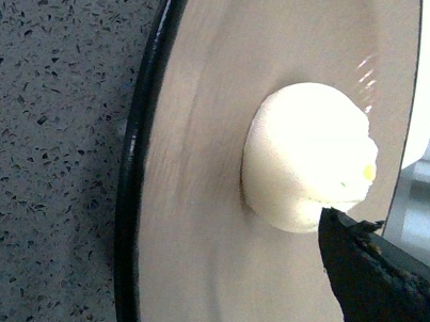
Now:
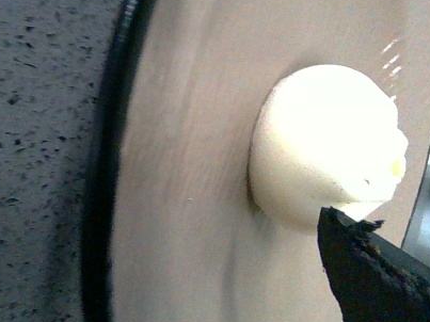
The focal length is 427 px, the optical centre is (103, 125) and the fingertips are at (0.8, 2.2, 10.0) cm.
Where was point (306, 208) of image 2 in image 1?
[292, 209]
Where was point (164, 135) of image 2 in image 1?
[175, 149]
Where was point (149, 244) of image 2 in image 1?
[162, 241]
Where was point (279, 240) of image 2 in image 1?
[268, 237]
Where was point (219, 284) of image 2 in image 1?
[216, 277]
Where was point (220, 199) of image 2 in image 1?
[216, 202]
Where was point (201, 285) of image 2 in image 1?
[200, 278]
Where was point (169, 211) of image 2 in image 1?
[177, 214]
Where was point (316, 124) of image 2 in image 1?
[299, 135]
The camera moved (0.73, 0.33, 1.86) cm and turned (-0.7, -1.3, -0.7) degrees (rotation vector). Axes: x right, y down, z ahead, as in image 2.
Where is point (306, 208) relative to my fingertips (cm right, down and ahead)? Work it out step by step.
Same point in image 1: (292, 209)
Lens distortion: small
Corrected for the turn = (292, 209) rotated by (0.7, 1.3, 0.7) degrees = (302, 207)
Parallax in x = 302 − 306 = -4 px, too small to triangulate
Depth ≈ 12.9 cm
Right of the camera = (x − centre x) × depth ÷ focal length = (306 − 103) × 12.9 ÷ 427 = 6.1 cm
Down from the camera = (y − centre y) × depth ÷ focal length = (208 − 125) × 12.9 ÷ 427 = 2.5 cm
Offset = (right, down, depth) − fingertips = (6.1, 2.5, 12.9) − (0.8, 2.2, 10.0) = (5.3, 0.3, 2.9) cm
Would closing now pinch that exact spot? no
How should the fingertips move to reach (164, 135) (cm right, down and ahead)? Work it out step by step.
Same point in image 1: (175, 149)
Lens distortion: small
Corrected for the turn = (175, 149) rotated by (0.7, 1.3, 0.7) degrees = (185, 145)
Parallax in x = 185 − 164 = 21 px
Pixels from centre = 185 − 103 = 82 px
Depth = (focal length × move right − pixels from centre × move ahead) ÷ parallax = (427 × 0.73 − 82 × 1.86) ÷ 21 = (311.71 − 152.52) ÷ 21 = 159.19 ÷ 21 = 7.6 cm
Right of the camera = (x − centre x) × depth ÷ focal length = (164 − 103) × 7.6 ÷ 427 = 1.1 cm
Down from the camera = (y − centre y) × depth ÷ focal length = (135 − 125) × 7.6 ÷ 427 = 0.2 cm
Offset = (right, down, depth) − fingertips = (1.1, 0.2, 7.6) − (0.8, 2.2, 10.0) = (0.3, -2.0, -2.4) cm
Would closing now pinch that exact spot? no
